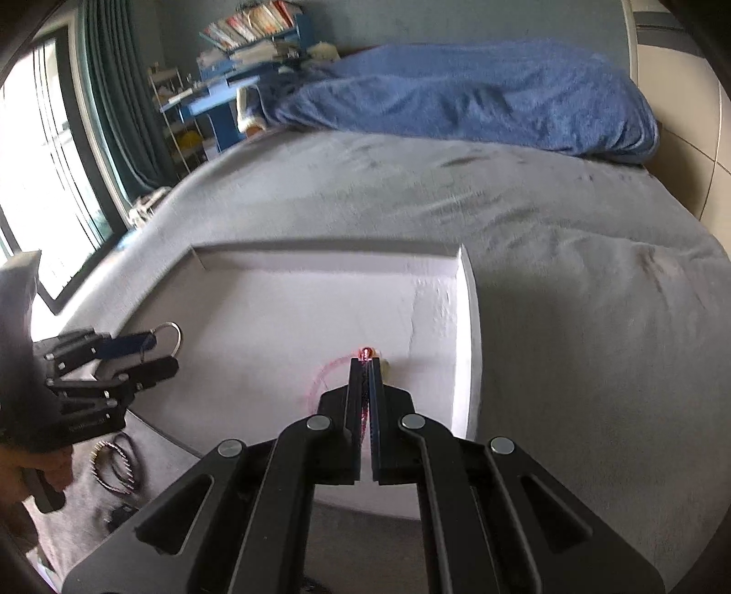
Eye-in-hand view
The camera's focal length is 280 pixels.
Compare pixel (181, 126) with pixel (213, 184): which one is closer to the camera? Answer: pixel (213, 184)
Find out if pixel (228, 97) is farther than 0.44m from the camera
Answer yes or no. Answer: yes
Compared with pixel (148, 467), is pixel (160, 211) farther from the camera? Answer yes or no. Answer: yes
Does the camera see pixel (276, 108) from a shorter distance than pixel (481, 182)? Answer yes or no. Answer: no
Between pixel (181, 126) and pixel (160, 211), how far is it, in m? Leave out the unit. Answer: 1.703
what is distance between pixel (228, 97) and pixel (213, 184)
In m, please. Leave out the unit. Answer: 1.005
